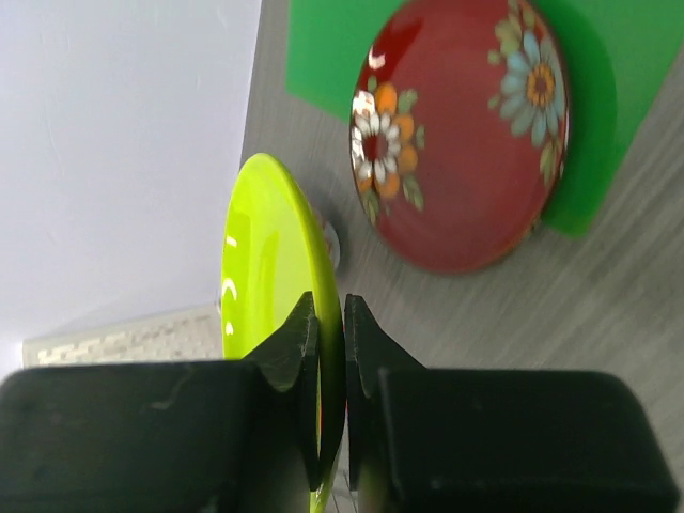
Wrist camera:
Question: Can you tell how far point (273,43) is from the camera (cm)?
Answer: 41.7 cm

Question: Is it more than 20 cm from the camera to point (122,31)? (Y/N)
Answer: Y

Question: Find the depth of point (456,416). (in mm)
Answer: 32 mm

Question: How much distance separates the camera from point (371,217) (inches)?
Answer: 11.6 in

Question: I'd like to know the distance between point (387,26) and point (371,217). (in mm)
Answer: 120 mm

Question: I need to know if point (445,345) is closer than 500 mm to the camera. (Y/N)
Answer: Y

